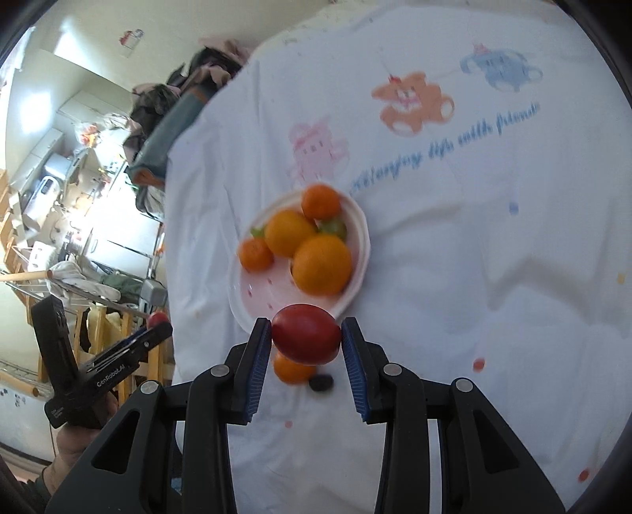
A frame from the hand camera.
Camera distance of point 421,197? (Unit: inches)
8.5
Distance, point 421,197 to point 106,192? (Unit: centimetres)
299.8
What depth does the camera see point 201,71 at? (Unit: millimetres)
652
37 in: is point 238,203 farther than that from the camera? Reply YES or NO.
NO
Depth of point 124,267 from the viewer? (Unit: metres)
1.959
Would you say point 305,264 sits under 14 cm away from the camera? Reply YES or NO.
NO
